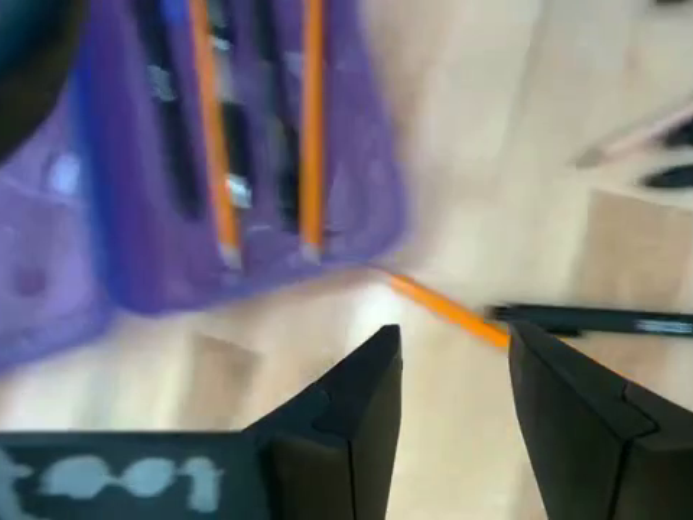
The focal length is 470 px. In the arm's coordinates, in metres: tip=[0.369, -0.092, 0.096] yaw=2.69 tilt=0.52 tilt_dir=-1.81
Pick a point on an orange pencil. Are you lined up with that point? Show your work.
Orange pencil: at (448, 312)
Where the gripper would land: (469, 342)
Error right in the picture ≈ -0.009 m
Error up in the picture ≈ 0.014 m
Picture right, in the arm's axes = (cos(yaw), sin(yaw)) = (cos(2.69), sin(2.69)) = (-0.900, 0.436)
Picture up, in the arm's axes = (-sin(yaw), cos(yaw)) = (-0.436, -0.900)
Move = error right × picture right + error up × picture up = -0.009 × (-0.900, 0.436) + 0.014 × (-0.436, -0.900) = (0.002, -0.017) m
Goal = tip + move = (0.369, -0.092) + (0.002, -0.017) = (0.371, -0.109) m
Length of the move = √(0.002² + (-0.017)²) = 0.017 m
Lined up (within 0.02 m)? 0.017 < 0.02, so yes
